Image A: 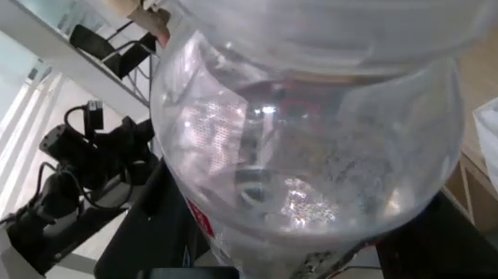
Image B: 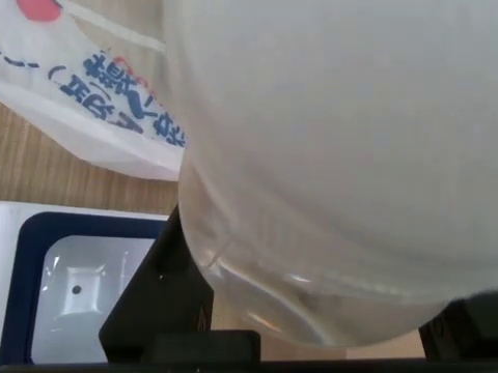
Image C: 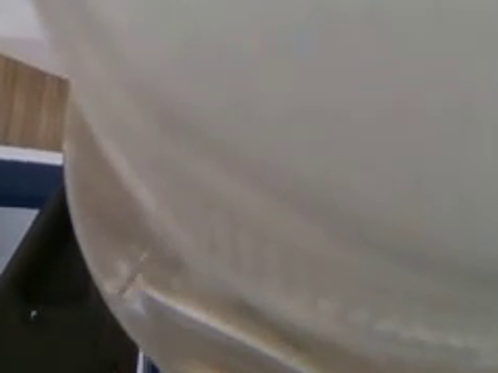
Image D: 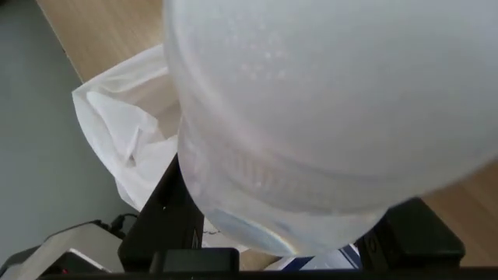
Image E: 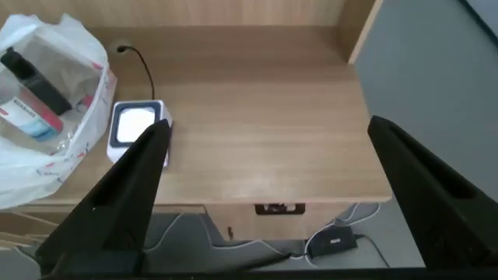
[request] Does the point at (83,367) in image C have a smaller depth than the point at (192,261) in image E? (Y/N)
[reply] Y
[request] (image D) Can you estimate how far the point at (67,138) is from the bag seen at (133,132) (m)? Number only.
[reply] 0.95
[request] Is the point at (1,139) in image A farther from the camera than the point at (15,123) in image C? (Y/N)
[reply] Y
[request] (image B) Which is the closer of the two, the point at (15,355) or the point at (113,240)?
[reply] point at (15,355)
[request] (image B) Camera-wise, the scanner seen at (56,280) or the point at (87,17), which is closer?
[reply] scanner seen at (56,280)
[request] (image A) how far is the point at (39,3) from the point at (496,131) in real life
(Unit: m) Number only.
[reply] 2.40
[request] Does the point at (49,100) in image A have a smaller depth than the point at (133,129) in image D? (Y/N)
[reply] N
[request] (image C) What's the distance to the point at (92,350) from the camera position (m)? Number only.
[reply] 0.08
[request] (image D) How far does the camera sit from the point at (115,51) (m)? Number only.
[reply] 0.42
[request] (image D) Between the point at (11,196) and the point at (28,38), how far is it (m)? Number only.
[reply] 0.70
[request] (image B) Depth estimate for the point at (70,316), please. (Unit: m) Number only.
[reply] 0.16
